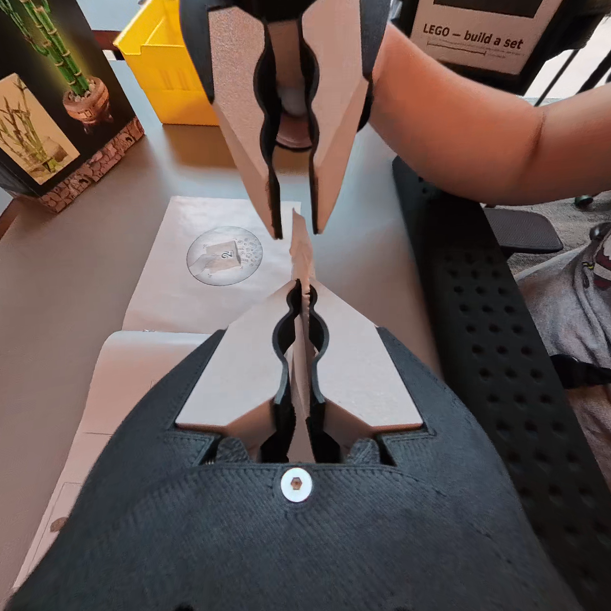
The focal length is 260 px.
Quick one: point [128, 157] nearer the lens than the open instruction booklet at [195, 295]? No.
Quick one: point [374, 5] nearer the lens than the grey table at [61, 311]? Yes.
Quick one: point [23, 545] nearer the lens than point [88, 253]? Yes.
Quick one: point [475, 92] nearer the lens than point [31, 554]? No.
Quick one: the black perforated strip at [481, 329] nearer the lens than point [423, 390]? No.
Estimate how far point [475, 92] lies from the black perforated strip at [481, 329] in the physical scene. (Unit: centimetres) 21.2 centimeters.
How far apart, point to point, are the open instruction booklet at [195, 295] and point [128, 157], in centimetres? 27.7 centimeters.
